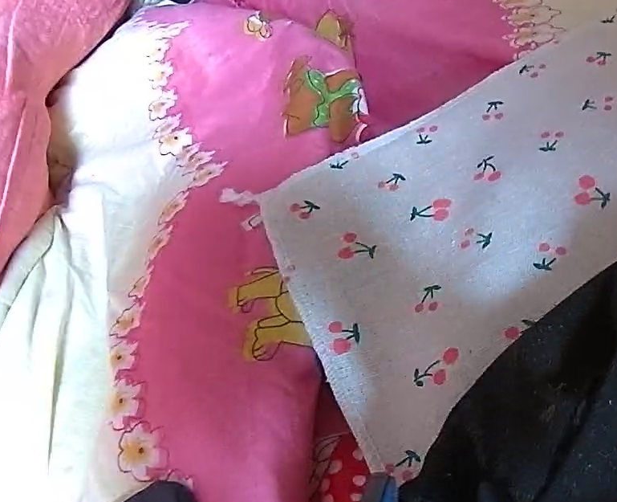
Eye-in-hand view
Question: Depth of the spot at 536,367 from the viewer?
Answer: about 14 cm

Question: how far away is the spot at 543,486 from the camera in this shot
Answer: about 13 cm

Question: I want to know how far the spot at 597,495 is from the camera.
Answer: about 12 cm

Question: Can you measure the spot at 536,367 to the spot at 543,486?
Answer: about 3 cm

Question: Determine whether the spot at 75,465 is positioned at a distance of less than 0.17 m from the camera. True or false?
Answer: false

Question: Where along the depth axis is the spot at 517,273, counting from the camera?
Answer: about 19 cm

